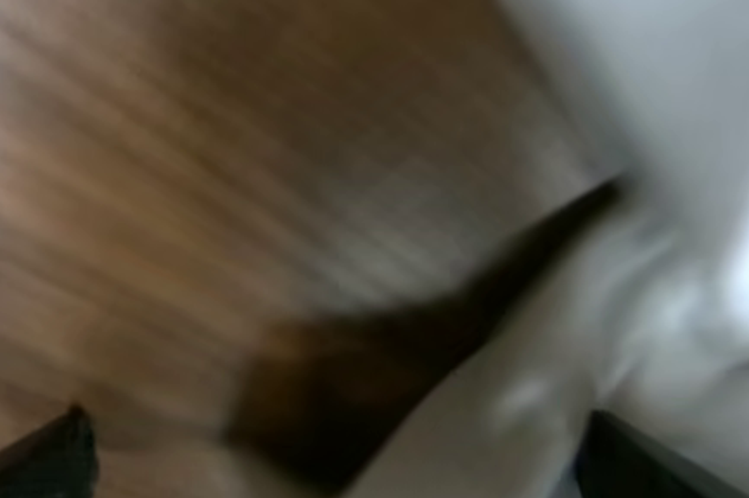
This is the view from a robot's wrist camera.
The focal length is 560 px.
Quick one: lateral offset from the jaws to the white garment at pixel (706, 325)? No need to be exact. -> right 0.06 metres
